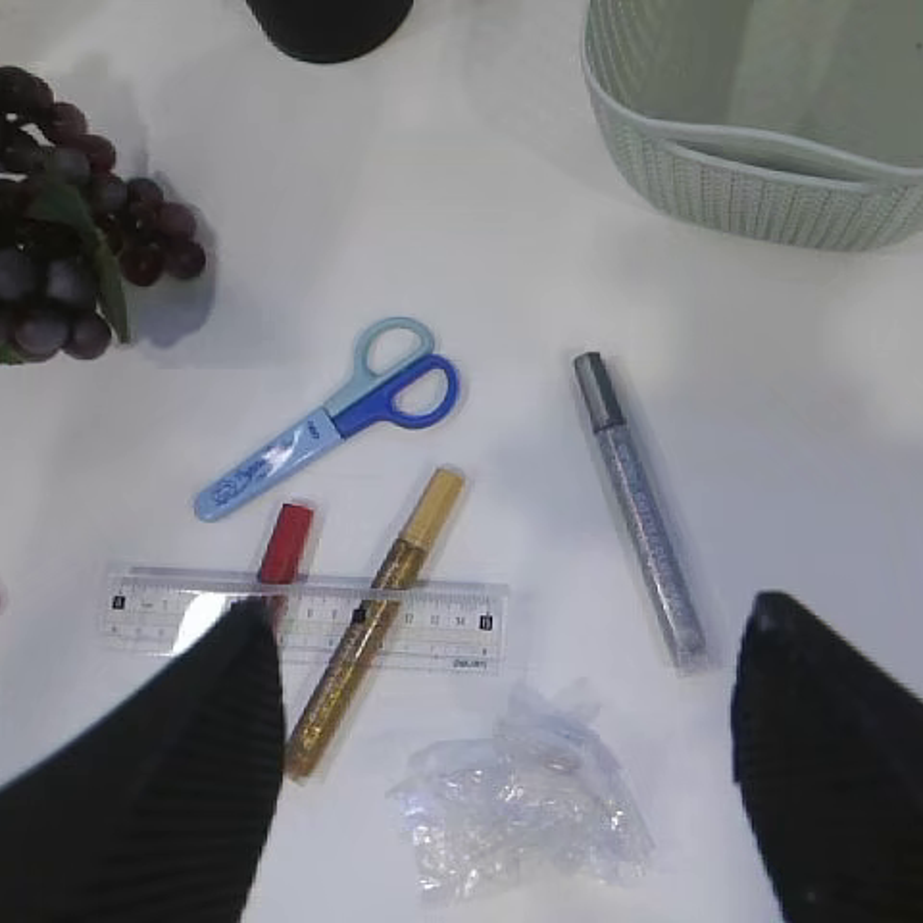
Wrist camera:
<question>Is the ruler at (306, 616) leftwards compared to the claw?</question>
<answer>yes</answer>
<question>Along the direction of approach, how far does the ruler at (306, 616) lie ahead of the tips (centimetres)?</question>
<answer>21.1 centimetres</answer>
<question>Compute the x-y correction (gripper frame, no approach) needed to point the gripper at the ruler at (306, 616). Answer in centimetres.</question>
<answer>left: 7.4 centimetres and down: 15.0 centimetres</answer>
